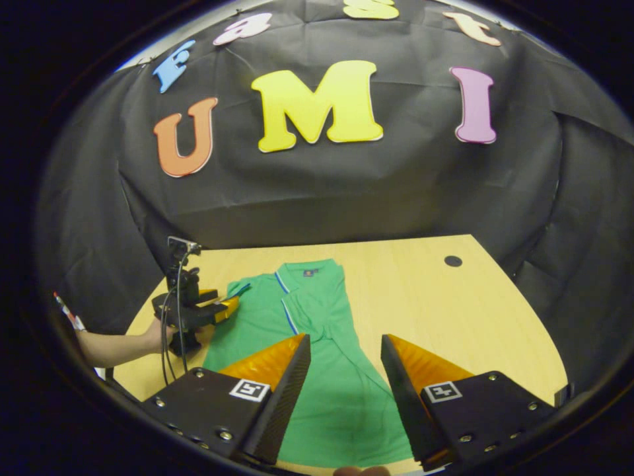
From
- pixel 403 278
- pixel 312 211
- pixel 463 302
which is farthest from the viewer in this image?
pixel 312 211

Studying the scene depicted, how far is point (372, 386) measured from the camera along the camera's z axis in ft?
0.830

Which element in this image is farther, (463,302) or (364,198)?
(364,198)

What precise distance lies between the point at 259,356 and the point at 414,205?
0.621 meters

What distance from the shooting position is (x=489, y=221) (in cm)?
56.3

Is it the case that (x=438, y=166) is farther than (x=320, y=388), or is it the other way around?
(x=438, y=166)

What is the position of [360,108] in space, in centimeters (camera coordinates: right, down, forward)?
(10.3, -40.2, 46.8)

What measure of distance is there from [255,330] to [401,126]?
0.678 m

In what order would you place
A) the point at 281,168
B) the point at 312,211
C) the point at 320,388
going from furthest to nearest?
the point at 312,211 > the point at 281,168 > the point at 320,388

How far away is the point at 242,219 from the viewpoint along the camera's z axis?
0.690 m

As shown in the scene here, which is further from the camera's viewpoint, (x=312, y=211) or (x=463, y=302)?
(x=312, y=211)

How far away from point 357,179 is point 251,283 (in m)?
0.445

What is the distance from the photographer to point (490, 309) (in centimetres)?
32.7

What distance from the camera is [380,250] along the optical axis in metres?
0.620

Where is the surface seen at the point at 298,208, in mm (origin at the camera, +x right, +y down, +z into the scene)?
(-59, -102, 647)

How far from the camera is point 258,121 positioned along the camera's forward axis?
20.73 inches

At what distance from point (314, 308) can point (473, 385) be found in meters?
0.410

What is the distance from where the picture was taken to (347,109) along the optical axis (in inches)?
18.73

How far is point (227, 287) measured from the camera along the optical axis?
1.789ft

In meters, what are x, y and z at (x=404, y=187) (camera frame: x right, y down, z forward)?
(0.251, -0.170, 0.564)

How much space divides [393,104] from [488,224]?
0.560 m

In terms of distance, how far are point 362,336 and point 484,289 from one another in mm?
331

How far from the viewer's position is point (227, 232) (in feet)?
2.384
